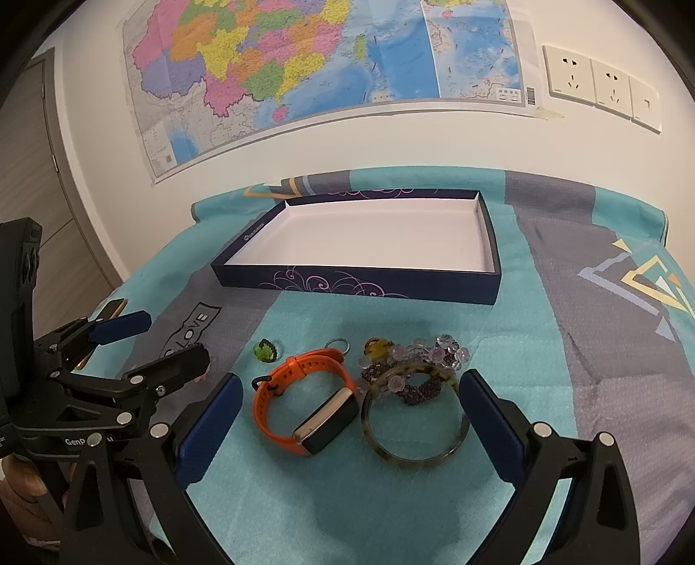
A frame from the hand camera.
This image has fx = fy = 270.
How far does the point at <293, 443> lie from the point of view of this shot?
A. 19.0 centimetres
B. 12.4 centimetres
B
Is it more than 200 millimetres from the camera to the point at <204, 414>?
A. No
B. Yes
A
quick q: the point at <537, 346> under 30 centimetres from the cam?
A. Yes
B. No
A
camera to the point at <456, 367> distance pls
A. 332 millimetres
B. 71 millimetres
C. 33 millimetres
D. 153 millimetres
D
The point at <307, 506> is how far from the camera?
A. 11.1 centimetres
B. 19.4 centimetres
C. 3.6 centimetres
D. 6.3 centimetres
A
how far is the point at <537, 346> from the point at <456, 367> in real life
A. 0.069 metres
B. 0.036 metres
A
